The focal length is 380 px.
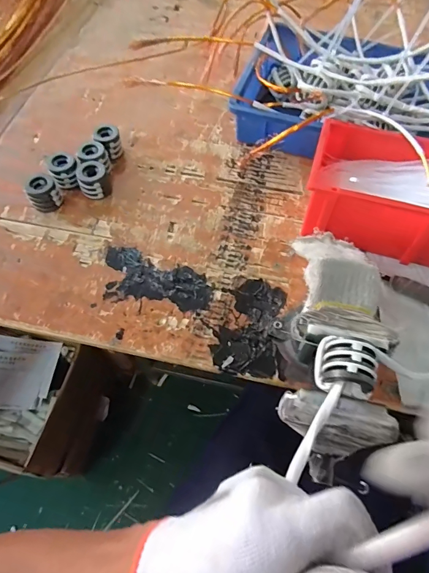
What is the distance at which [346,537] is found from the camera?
0.558 feet

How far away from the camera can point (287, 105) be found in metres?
0.698

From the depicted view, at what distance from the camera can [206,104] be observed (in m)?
0.802

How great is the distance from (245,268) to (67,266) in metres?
0.274

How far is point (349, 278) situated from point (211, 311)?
0.199 meters

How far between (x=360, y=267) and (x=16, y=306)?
0.472 meters

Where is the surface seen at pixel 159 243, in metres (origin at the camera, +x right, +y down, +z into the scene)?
(-0.087, -0.067, 0.609)

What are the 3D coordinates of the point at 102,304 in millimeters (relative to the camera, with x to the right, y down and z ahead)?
(-162, 27, 553)

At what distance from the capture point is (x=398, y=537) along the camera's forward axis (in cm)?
16.3

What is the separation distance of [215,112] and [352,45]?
0.298 meters

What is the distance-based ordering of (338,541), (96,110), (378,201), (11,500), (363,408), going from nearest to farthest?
(338,541) → (363,408) → (378,201) → (96,110) → (11,500)

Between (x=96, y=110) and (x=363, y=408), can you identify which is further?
(x=96, y=110)

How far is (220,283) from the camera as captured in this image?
57.1cm

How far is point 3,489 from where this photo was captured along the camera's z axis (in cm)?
105.7

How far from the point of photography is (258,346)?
0.523m

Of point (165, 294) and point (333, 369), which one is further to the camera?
point (165, 294)

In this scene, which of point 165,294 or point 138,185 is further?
point 138,185

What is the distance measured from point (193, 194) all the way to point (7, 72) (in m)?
0.535

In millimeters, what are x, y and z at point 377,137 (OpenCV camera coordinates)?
(253, -231, 589)

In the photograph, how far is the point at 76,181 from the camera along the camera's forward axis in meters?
0.661

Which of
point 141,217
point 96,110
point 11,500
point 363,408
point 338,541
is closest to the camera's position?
point 338,541

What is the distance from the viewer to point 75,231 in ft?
2.040

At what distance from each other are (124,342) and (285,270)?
0.264 metres
